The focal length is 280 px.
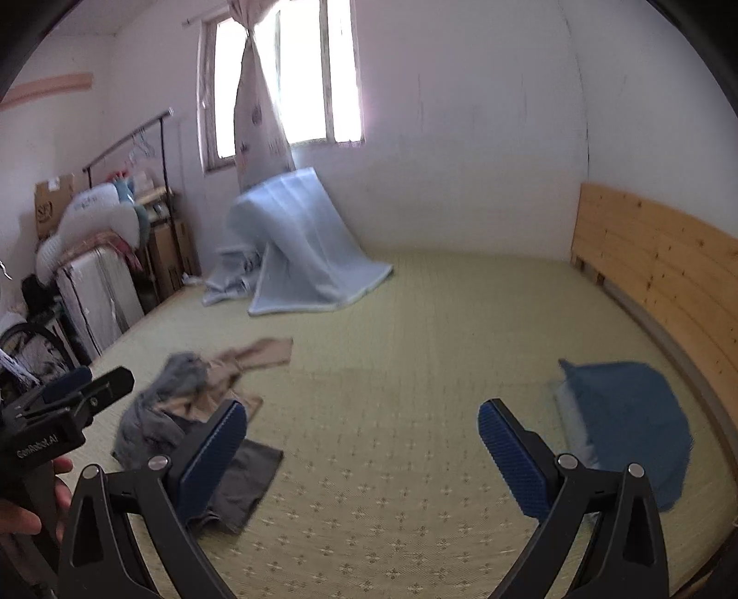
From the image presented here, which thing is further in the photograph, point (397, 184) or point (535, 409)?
point (397, 184)

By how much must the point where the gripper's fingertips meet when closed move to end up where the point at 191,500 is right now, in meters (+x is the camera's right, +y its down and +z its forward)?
(-0.054, 0.019, -0.067)

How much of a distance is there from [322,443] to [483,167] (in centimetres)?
129.5

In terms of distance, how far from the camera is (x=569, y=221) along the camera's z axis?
1123 millimetres

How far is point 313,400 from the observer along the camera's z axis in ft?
1.861

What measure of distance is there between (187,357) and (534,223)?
1.534m

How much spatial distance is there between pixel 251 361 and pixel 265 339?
90 millimetres

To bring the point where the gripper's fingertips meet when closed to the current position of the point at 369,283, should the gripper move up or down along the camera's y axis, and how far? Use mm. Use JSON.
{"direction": "up", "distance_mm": 173}

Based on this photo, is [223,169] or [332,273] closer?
[332,273]

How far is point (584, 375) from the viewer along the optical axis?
1.410 ft

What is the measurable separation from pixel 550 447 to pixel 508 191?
3.857ft

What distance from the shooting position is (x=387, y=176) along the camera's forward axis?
3.997ft

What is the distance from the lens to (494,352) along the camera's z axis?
2.161ft

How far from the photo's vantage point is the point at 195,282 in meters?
1.243

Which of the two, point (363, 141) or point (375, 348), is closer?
point (375, 348)

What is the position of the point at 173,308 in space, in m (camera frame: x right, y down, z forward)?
(-0.805, -0.048, 1.013)

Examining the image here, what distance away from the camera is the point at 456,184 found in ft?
3.864

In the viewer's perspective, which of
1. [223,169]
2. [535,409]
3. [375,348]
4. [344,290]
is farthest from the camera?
[223,169]

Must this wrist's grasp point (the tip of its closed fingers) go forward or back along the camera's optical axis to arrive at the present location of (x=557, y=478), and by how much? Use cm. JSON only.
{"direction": "back", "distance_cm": 6.8}

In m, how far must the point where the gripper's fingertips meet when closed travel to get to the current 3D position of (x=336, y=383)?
0.493

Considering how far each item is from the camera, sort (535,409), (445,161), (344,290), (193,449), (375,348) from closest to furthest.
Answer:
(193,449) → (535,409) → (375,348) → (344,290) → (445,161)

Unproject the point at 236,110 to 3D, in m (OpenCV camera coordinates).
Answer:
(-0.644, -1.063, 1.046)

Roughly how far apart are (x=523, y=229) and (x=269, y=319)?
1.230m

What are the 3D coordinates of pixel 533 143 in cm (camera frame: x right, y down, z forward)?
(80.9, -84.7, 98.4)

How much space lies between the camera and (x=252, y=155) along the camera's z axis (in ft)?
3.768

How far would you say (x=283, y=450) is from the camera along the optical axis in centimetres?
45.7

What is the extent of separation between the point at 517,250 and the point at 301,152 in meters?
1.190
